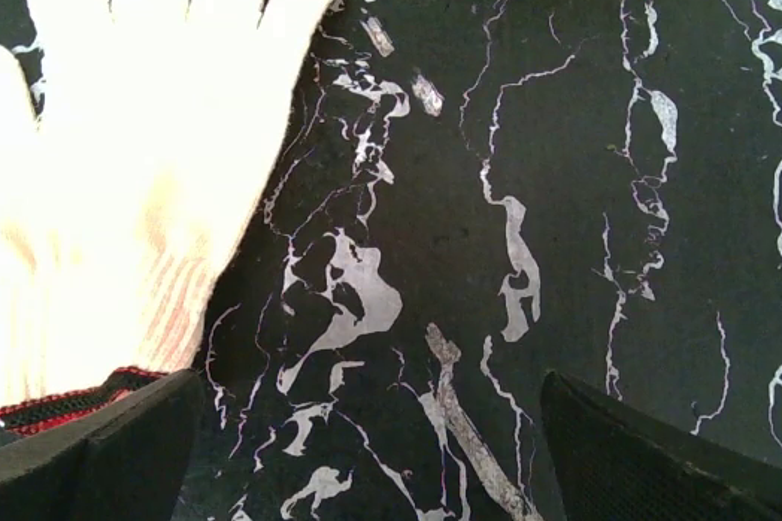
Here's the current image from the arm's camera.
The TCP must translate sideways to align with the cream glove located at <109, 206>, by 0.089 meters left.
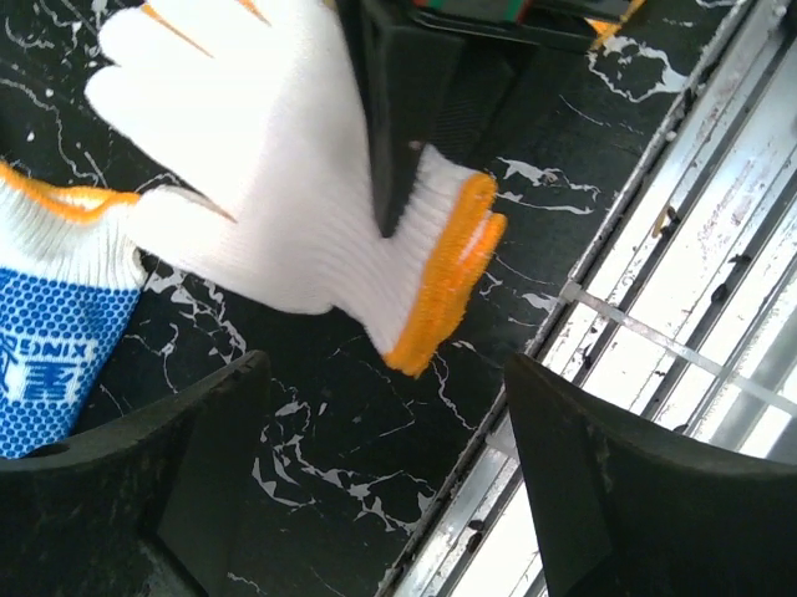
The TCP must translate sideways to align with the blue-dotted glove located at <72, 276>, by 0.143 meters left.
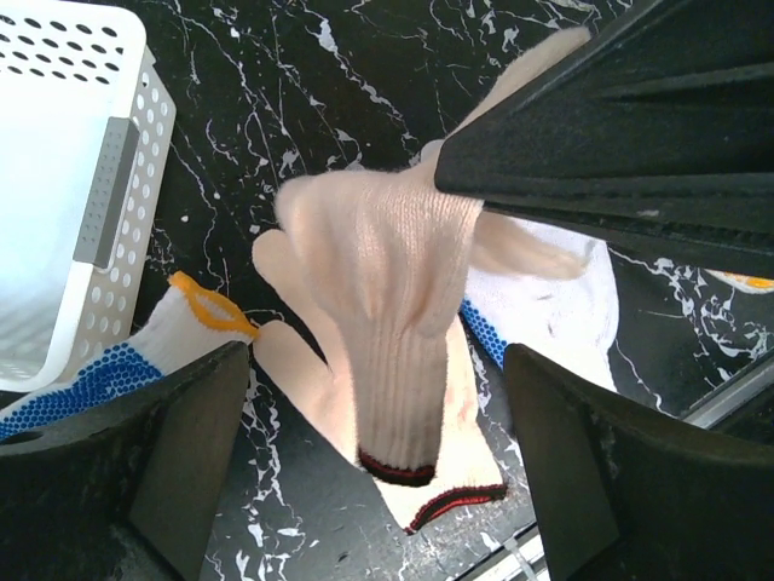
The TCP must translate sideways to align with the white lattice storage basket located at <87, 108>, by 0.206 meters left.
